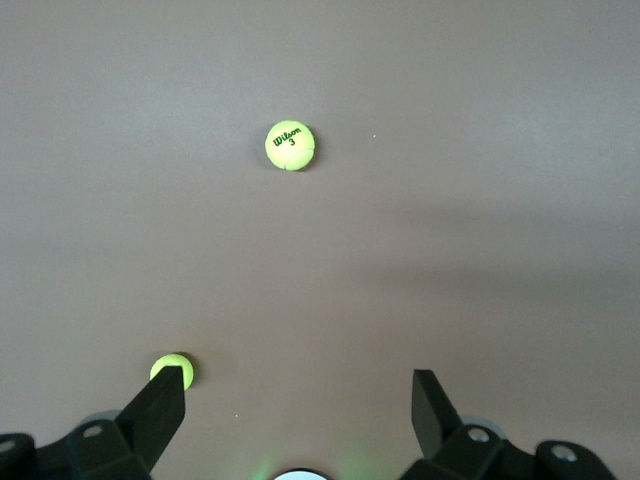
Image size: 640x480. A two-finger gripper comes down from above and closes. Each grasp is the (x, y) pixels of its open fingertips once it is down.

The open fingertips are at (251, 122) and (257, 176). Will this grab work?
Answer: No

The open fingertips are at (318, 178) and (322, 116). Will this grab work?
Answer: No

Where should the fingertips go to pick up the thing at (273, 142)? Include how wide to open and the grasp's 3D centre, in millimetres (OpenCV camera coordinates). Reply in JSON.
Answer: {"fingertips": [[283, 175], [299, 115]], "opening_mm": 86, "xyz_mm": [-46, -141, 557]}

